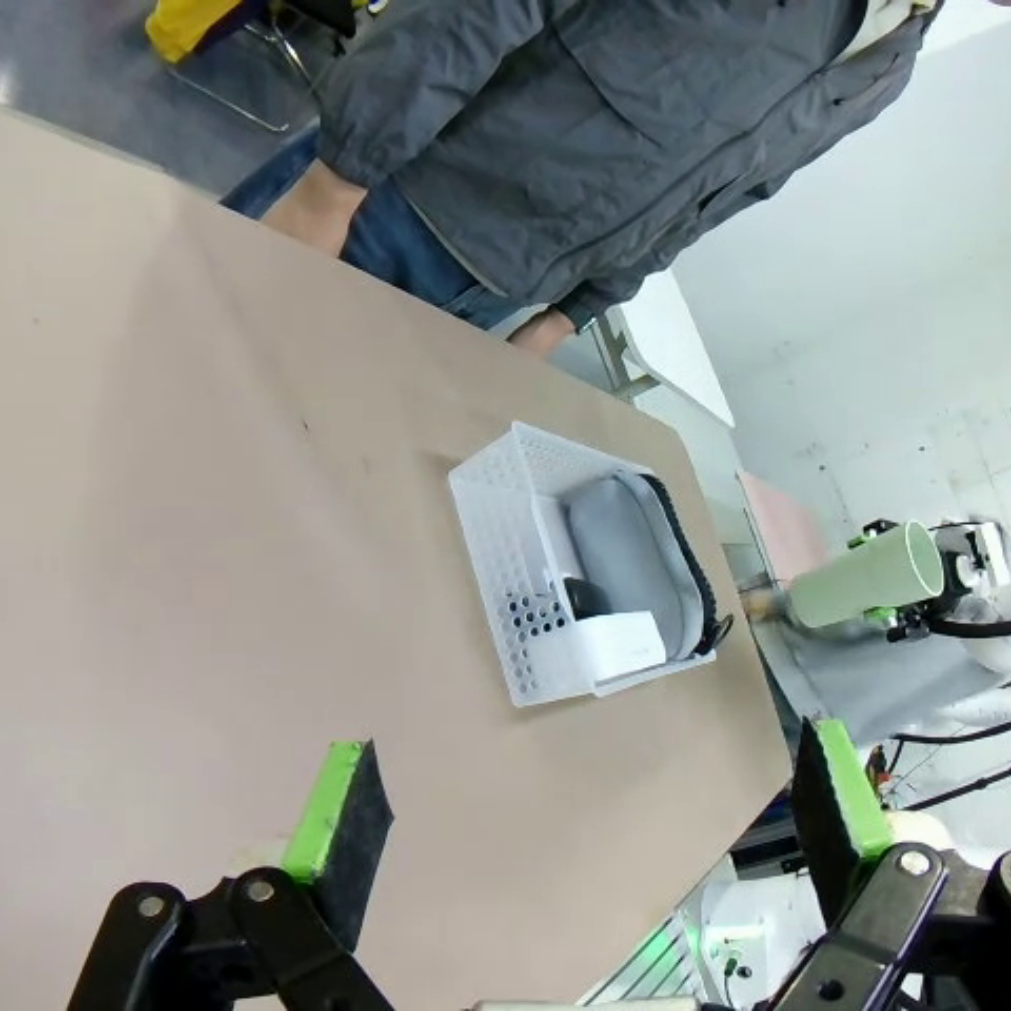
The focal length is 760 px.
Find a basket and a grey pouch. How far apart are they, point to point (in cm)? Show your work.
Basket: pixel (510, 485), depth ≈ 56.8 cm
Grey pouch: pixel (637, 557), depth ≈ 71.2 cm
Difference in the image plane ≈ 13.0 cm
Depth difference = 71.2 - 56.8 = 14.4 cm
Distance = √(difference in the image plane² + depth difference²) = √(13.0² + 14.4²) = 19.4 cm
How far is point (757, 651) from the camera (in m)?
1.161
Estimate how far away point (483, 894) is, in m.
0.449
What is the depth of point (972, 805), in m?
2.633
